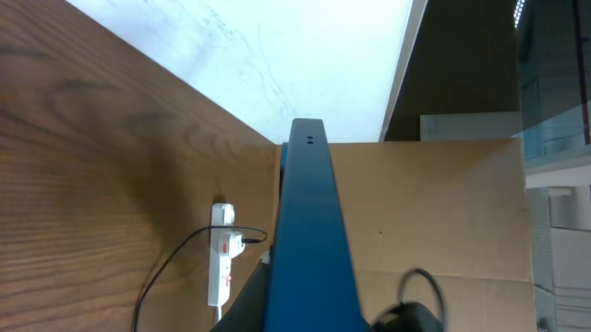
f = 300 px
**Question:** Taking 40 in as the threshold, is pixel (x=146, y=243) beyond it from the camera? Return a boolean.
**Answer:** false

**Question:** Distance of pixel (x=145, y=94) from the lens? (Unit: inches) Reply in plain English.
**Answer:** About 16.7 in from the camera.

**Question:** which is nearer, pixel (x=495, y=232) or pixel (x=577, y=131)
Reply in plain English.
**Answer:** Pixel (x=495, y=232), it seems.

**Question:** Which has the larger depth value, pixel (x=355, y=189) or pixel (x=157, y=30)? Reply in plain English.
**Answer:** Pixel (x=355, y=189) is further away.

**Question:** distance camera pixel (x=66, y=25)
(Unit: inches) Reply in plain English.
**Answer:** Around 12.1 in.

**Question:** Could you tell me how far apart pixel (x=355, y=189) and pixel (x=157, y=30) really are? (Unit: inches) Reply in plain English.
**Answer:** 29.4 in or so.

